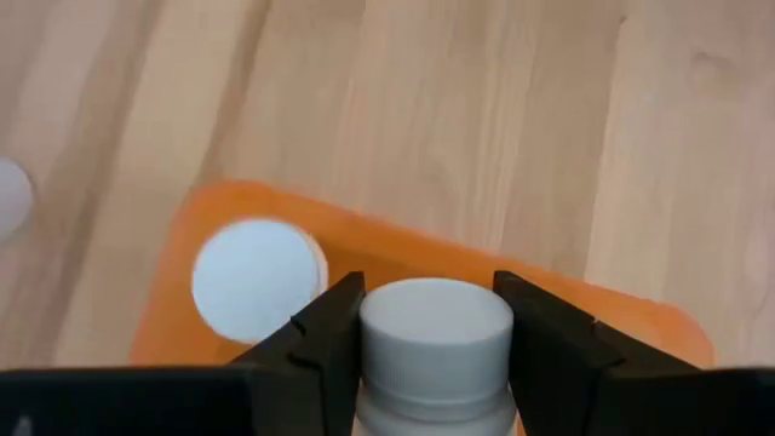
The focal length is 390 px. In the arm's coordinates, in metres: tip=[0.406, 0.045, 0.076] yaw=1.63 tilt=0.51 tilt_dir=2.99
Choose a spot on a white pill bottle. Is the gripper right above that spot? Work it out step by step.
White pill bottle: pixel (437, 321)
Where the gripper would land: (427, 286)
Offset right in the image ~ -0.003 m
Offset up in the image ~ -0.006 m
Image right, in the arm's axes = (cos(yaw), sin(yaw)) = (cos(1.63), sin(1.63)) = (-0.059, 0.998)
Image up, in the arm's axes = (-sin(yaw), cos(yaw)) = (-0.998, -0.059)
Move = offset right * image right + offset up * image up = -0.003 * (-0.059, 0.998) + (-0.006) * (-0.998, -0.059) = (0.006, -0.003) m
Target = tip + move = (0.406, 0.045) + (0.006, -0.003) = (0.412, 0.042) m
Distance to move = sqrt(0.006**2 + (-0.003)**2) = 0.007 m
Lined up (within 0.02 m)? 0.007 < 0.02, so yes
